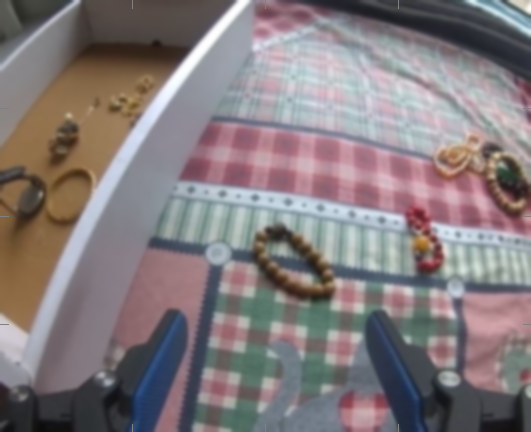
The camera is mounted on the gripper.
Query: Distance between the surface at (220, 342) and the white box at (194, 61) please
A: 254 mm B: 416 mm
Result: A: 254 mm
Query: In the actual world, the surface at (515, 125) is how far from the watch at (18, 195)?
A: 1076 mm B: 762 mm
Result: B: 762 mm
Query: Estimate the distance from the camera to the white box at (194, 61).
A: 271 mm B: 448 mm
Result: A: 271 mm
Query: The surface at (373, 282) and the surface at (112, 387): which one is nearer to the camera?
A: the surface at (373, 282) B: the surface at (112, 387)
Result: B: the surface at (112, 387)
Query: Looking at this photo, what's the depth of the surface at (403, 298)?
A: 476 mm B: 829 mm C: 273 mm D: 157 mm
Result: C: 273 mm
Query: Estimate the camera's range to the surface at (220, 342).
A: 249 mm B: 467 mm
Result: A: 249 mm
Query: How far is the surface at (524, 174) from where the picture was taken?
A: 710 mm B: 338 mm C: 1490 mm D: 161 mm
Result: B: 338 mm
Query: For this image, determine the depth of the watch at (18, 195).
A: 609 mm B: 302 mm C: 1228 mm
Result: B: 302 mm
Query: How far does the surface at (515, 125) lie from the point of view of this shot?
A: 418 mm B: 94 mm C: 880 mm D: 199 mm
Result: A: 418 mm
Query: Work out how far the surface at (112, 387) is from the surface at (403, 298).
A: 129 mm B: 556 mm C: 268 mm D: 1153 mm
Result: C: 268 mm
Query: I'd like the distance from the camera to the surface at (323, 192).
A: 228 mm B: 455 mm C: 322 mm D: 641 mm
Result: C: 322 mm
